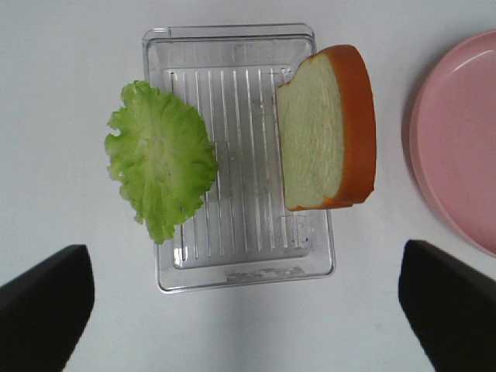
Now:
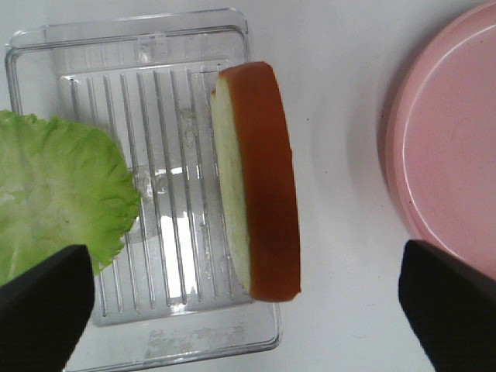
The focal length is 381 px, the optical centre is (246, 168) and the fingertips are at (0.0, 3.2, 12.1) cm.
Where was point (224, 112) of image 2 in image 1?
[317, 77]
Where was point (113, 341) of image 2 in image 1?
[195, 275]
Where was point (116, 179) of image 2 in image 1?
[203, 148]
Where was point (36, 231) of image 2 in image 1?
[155, 172]
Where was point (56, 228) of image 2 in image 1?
[164, 176]
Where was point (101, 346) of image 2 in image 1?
[186, 277]
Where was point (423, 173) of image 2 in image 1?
[437, 160]
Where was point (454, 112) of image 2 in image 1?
[460, 114]
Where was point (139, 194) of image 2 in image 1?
[216, 163]
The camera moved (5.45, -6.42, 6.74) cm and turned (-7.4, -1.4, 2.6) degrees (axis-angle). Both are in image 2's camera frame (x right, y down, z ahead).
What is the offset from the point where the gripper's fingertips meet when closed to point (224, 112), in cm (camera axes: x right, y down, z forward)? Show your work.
Same point in image 1: (317, 77)
Lens distortion: small
Without the rotation = (317, 77) rotated by (7.4, 1.4, -2.6) degrees = (324, 19)
Parallax in x = 324 - 224 = 100 px
Pixels from centre = 324 - 246 = 78 px
Depth = (focal length · move right - pixels from centre · move ahead) / parallax = (381 · 5.45 - 78 · 6.74) / 100 = (2076.45 - 525.72) / 100 = 1550.73 / 100 = 15.5 cm
Right of the camera = (x - centre x) · depth / focal length = (224 - 246) · 15.5 / 381 = -0.9 cm
Down from the camera = (y - centre y) · depth / focal length = (112 - 168) · 15.5 / 381 = -2.3 cm
Offset = (right, down, depth) - fingertips = (-0.9, -2.3, 15.5) - (0.0, 3.2, 12.1) = (-0.9, -5.5, 3.4) cm
Would closing now pinch that exact spot? no
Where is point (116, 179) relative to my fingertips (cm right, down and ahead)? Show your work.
Same point in image 1: (203, 148)
Lens distortion: small
Without the rotation = (203, 148) rotated by (7.4, 1.4, -2.6) degrees = (210, 100)
Parallax in x = 210 - 116 = 94 px
Pixels from centre = 210 - 246 = -36 px
Depth = (focal length · move right - pixels from centre · move ahead) / parallax = (381 · 5.45 - (-36) · 6.74) / 94 = (2076.45 - (-242.64)) / 94 = 2319.09 / 94 = 24.7 cm
Right of the camera = (x - centre x) · depth / focal length = (116 - 246) · 24.7 / 381 = -8.4 cm
Down from the camera = (y - centre y) · depth / focal length = (179 - 168) · 24.7 / 381 = 0.7 cm
Offset = (right, down, depth) - fingertips = (-8.4, 0.7, 24.7) - (0.0, 3.2, 12.1) = (-8.4, -2.5, 12.6) cm
Would closing now pinch that exact spot? no
